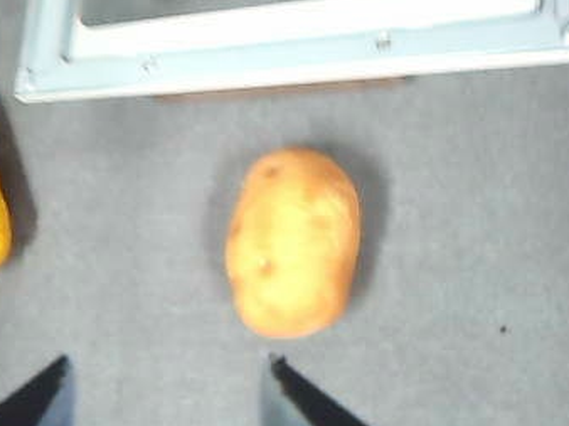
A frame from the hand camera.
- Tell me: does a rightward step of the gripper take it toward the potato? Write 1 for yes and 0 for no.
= 1
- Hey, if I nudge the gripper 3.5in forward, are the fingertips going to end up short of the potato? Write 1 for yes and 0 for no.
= 1
